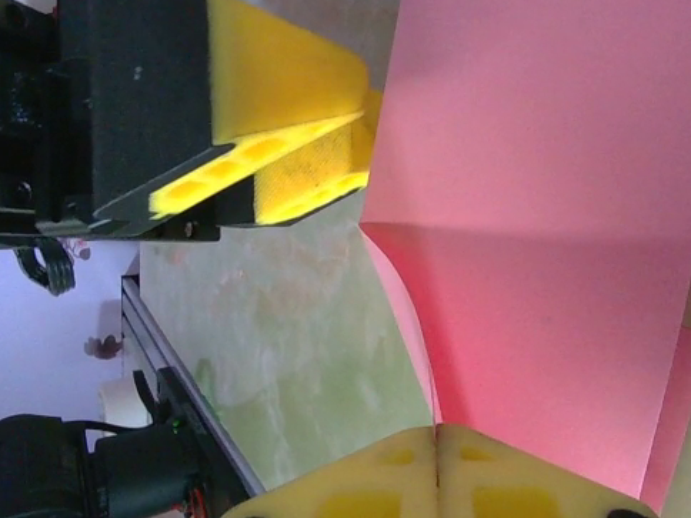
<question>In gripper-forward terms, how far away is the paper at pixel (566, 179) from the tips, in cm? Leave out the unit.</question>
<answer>6</answer>
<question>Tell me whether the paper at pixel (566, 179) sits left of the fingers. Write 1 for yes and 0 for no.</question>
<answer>0</answer>
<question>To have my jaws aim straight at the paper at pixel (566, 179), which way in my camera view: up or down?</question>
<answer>up</answer>
